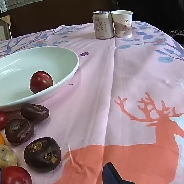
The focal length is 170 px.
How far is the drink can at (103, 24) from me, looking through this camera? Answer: 51.7 centimetres
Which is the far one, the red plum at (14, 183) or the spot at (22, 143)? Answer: the spot at (22, 143)
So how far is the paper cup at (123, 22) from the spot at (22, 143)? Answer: 45.6 centimetres
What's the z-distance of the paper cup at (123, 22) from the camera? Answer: 50.1 centimetres
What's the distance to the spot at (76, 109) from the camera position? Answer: 26.0 centimetres
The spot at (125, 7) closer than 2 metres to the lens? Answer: yes
